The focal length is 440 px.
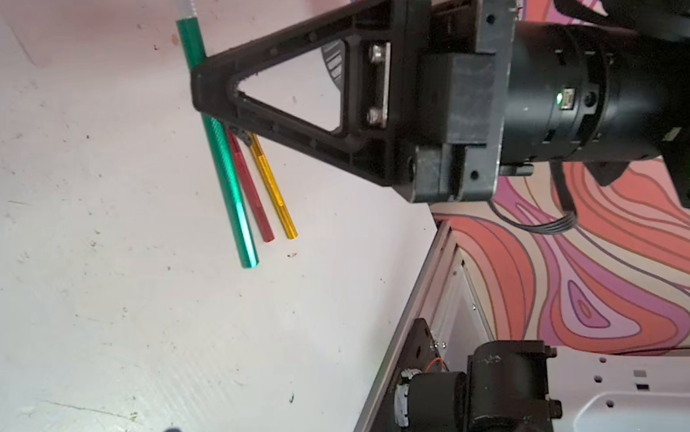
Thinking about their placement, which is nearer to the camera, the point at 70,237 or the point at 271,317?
the point at 70,237

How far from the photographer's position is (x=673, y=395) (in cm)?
32.6

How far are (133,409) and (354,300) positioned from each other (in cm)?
22.7

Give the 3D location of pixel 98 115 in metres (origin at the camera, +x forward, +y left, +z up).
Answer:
(0.243, 0.136, 0.052)

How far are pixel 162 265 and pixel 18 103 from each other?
0.10 meters

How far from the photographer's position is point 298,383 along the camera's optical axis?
335 mm

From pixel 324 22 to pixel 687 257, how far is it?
24.75 inches

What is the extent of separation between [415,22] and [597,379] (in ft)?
1.06

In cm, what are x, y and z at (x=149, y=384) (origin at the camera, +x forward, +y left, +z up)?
(23.8, 10.4, -8.4)

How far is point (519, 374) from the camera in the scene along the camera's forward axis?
1.227 ft

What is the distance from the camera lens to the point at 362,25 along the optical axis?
0.533ft

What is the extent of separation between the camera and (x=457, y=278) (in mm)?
660

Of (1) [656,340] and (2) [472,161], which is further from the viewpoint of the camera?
(1) [656,340]

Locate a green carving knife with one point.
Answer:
(225,172)

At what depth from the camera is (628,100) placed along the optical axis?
0.579 ft

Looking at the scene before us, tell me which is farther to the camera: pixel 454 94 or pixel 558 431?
pixel 558 431

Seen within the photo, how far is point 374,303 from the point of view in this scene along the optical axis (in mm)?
451

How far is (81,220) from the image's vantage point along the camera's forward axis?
22.5cm
